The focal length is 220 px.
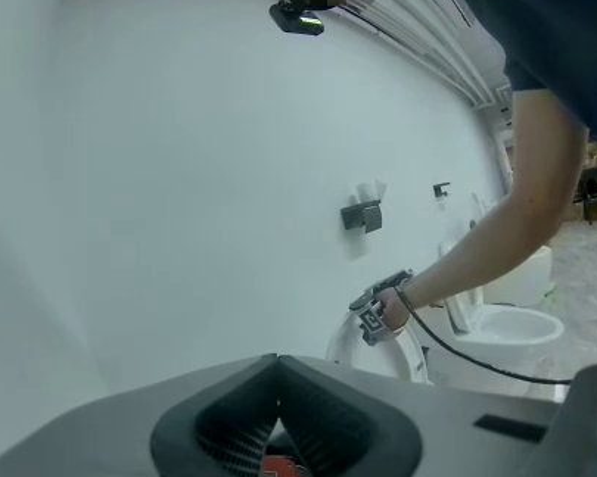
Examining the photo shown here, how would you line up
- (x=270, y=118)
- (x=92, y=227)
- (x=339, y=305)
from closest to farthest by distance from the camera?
(x=92, y=227)
(x=270, y=118)
(x=339, y=305)

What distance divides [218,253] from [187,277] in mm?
122

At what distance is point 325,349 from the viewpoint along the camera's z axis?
0.876 metres

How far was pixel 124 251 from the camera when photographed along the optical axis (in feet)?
1.664

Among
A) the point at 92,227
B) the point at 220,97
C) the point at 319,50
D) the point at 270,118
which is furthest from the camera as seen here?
the point at 319,50

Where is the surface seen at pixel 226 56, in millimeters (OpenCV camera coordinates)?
(-286, -779, 756)

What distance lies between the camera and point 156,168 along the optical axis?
580 mm

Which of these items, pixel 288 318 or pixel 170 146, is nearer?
pixel 170 146

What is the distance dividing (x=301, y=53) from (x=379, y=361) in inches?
56.81

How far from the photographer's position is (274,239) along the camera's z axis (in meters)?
0.797

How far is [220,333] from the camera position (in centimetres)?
64.1

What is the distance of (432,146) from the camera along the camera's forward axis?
173.8 centimetres

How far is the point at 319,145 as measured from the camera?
0.975 meters

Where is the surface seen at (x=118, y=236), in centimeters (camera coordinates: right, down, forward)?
(-49.9, -1.0, 50.1)

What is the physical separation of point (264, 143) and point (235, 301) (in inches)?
23.48

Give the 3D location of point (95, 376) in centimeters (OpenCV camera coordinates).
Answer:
(-54.4, 37.7, 39.0)

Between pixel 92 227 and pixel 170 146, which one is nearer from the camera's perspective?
pixel 92 227

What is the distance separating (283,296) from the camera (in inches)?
31.22

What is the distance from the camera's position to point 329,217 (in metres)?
0.966

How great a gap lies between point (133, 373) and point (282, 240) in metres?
0.657

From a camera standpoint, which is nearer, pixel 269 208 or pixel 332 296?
pixel 269 208

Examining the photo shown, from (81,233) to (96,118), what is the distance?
0.367m

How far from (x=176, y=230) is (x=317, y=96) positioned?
3.083 feet
